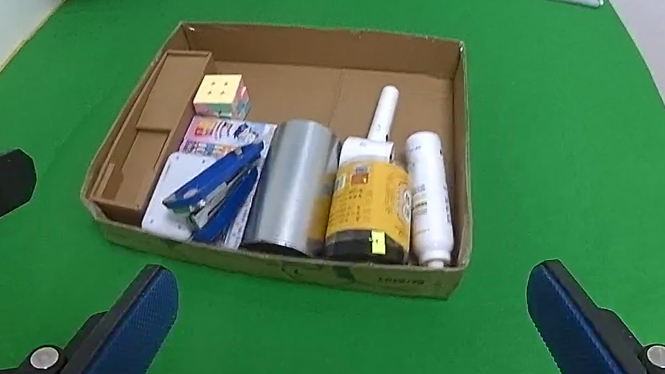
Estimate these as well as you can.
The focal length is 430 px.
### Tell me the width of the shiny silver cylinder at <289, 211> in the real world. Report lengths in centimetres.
8.0 centimetres

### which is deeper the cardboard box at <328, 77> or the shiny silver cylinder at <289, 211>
the cardboard box

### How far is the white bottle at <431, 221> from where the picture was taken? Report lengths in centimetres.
44.4 centimetres

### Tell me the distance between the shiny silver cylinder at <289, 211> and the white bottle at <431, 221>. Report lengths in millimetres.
150 millimetres

